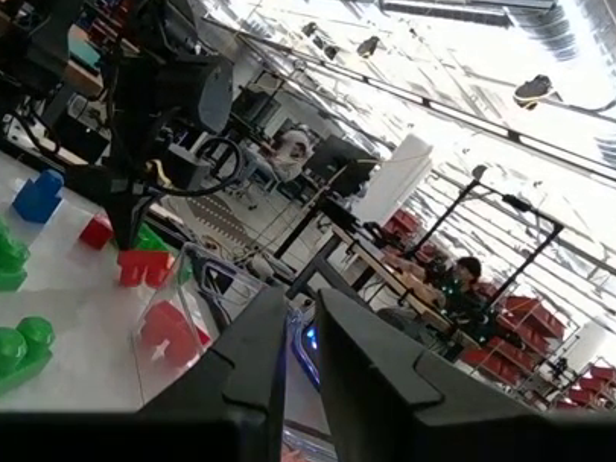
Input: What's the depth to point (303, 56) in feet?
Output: 17.5 ft
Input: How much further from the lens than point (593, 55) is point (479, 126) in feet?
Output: 4.2 ft
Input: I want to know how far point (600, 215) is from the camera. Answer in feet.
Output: 14.9 ft
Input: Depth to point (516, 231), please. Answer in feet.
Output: 13.4 ft
